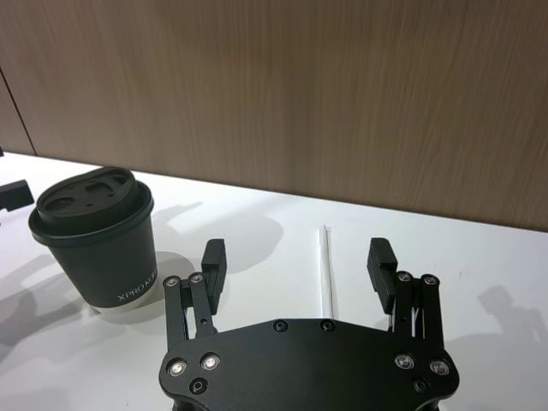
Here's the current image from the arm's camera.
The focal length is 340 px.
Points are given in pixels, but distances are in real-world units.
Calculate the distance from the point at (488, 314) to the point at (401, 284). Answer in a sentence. I'd say 21.5 cm.
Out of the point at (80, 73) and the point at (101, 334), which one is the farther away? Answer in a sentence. The point at (80, 73) is farther.
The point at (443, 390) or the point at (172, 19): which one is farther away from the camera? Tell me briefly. the point at (172, 19)
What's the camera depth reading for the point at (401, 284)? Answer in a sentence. I'd estimate 15.0 cm.
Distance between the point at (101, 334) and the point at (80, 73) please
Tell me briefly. 37.8 cm
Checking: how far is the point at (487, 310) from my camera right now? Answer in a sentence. Its depth is about 30.6 cm.
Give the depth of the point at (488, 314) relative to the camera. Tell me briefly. Close to 30.2 cm.
